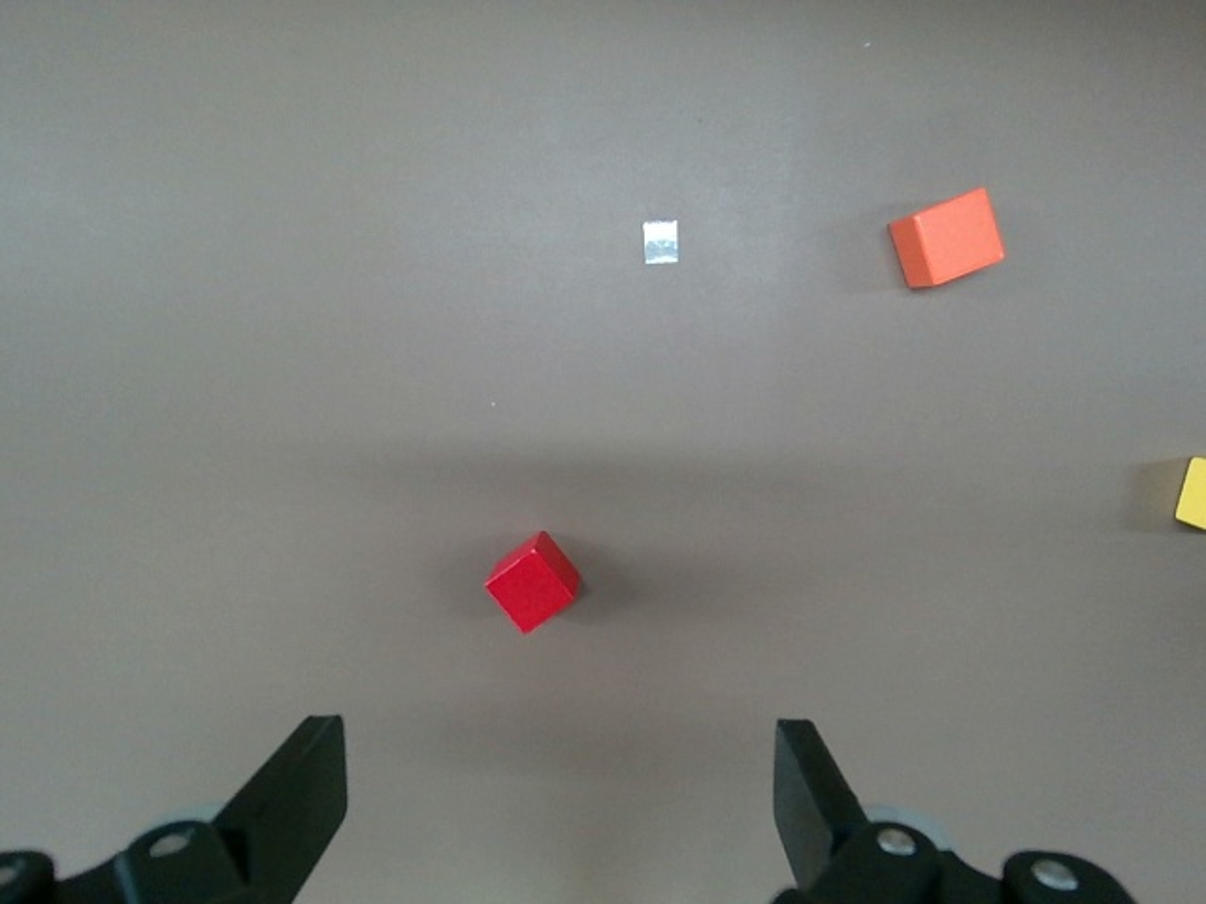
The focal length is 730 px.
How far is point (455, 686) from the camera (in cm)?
59.3
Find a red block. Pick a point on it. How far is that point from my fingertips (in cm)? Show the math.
Where the fingertips would meet: pixel (563, 736), depth ≈ 16.4 cm
Red block: pixel (534, 582), depth ≈ 52.5 cm
Forward = object depth − fingertip depth = 52.5 − 16.4 = 36.1 cm
Right of the fingertips ≈ -4.3 cm
Down from the fingertips ≈ 2.6 cm
Total distance = √(forward² + right² + down²) = √(36.1² + (-4.3)² + 2.6²) = 36.4 cm
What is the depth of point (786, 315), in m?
0.523
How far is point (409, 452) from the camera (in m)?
0.556
